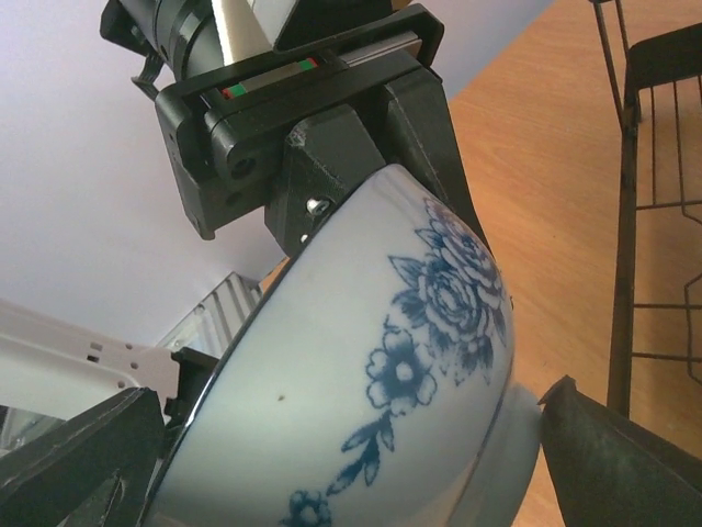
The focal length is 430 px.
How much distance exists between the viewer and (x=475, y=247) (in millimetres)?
89

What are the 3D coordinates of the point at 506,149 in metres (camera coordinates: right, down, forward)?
(0.185, -0.129, 0.501)

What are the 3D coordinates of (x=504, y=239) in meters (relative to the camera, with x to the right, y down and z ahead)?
(0.156, -0.020, 0.432)

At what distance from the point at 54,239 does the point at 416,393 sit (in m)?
0.617

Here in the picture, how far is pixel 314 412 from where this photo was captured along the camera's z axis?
6.3cm

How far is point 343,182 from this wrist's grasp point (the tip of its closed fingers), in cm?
5.8

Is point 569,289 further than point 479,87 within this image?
No

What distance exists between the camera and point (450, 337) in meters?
0.071

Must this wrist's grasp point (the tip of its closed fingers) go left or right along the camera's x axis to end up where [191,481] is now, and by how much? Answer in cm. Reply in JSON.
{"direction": "left", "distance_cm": 2.3}

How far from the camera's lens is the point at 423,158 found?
126 mm

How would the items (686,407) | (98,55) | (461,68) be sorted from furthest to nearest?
1. (461,68)
2. (98,55)
3. (686,407)

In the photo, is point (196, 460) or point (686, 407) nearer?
point (196, 460)

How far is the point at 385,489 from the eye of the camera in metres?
0.066

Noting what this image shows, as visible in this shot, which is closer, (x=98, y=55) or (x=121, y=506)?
(x=121, y=506)

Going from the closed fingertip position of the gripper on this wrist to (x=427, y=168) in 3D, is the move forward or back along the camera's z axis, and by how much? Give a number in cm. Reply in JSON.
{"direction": "forward", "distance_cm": 3.0}

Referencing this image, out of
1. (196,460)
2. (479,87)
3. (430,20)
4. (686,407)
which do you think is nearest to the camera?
(196,460)

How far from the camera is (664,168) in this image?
37.2cm

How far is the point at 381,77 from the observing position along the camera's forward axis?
128 mm

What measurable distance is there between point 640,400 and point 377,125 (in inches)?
11.12

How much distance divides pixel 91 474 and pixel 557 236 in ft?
1.340

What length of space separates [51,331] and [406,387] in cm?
32.3

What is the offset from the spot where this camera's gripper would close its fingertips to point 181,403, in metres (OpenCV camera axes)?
(-0.132, 0.079, 0.243)

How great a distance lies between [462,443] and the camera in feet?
0.238

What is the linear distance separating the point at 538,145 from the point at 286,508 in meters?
0.497

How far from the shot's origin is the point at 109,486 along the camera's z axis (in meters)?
0.080

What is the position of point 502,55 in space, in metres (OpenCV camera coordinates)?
(0.221, -0.292, 0.611)

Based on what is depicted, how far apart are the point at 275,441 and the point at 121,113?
554 millimetres
